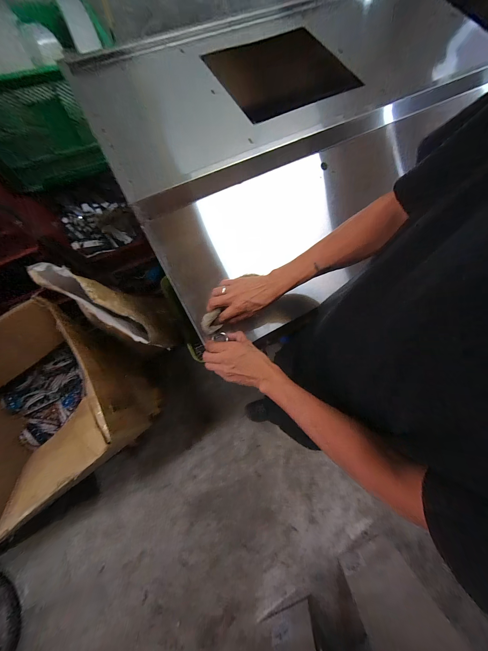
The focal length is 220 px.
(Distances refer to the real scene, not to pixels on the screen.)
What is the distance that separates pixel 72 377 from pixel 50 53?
3.638 ft

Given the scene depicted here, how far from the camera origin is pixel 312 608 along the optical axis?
1049 millimetres

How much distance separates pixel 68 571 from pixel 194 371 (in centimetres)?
107.6

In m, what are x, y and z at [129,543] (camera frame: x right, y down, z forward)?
(-0.573, 1.091, 1.105)

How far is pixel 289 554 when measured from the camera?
109.2cm

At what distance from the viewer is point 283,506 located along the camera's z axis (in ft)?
3.721

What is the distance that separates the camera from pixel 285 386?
390mm

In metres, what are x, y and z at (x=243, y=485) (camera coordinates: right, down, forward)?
(-0.003, 0.844, 1.165)

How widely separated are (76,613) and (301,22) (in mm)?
2446

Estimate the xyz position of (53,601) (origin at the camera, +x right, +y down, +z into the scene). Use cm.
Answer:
(-87.4, 126.8, 101.7)

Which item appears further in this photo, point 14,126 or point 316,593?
point 316,593

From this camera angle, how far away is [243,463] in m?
1.214

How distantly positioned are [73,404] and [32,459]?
8.81 inches

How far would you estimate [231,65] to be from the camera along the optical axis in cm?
64.4

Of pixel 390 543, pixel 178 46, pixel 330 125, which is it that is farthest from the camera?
pixel 390 543

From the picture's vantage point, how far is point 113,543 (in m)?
1.099

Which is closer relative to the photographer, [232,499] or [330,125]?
[330,125]

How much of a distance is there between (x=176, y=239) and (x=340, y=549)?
5.021ft

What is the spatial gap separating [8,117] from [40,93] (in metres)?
0.125

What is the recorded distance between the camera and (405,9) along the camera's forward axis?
2.519ft

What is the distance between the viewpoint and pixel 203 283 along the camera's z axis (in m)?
0.526

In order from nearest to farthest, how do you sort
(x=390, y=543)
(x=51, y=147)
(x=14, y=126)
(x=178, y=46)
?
(x=178, y=46) → (x=14, y=126) → (x=51, y=147) → (x=390, y=543)
